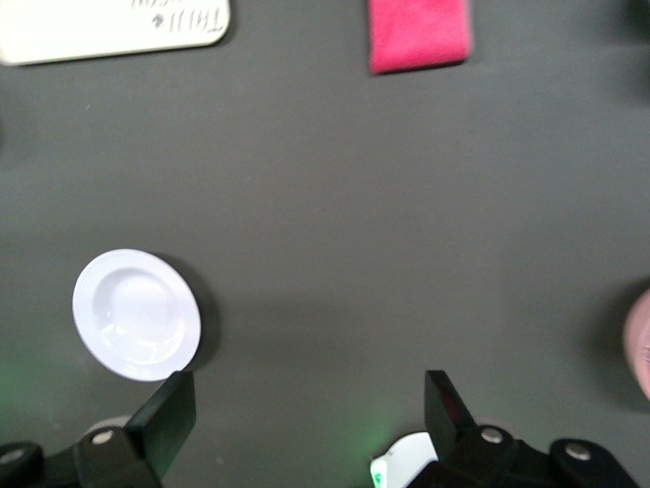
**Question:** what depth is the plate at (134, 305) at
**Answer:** around 64cm

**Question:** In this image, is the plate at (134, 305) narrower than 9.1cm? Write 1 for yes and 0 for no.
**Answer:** 0

